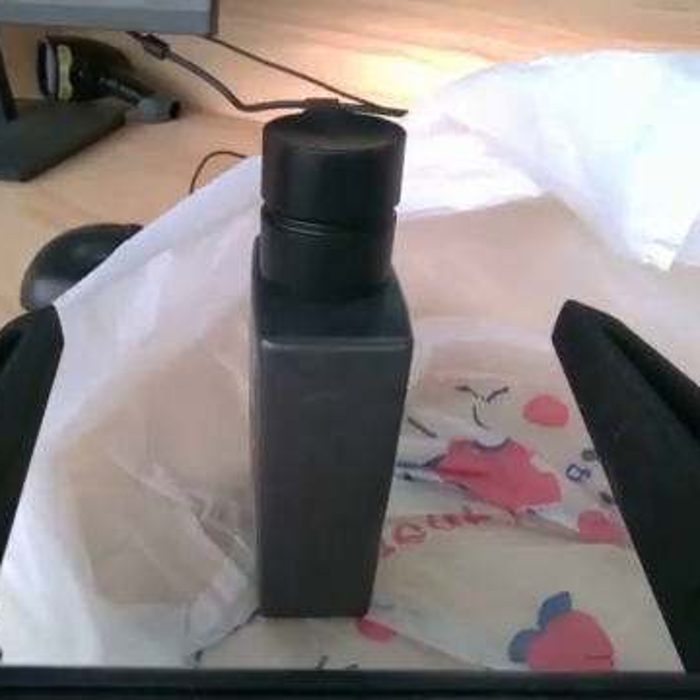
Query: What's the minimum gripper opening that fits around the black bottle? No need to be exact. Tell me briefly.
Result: Looks like 3cm.
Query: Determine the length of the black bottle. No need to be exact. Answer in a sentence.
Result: It comes to about 14cm.
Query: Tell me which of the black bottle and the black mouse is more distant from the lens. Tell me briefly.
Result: Farther: the black mouse
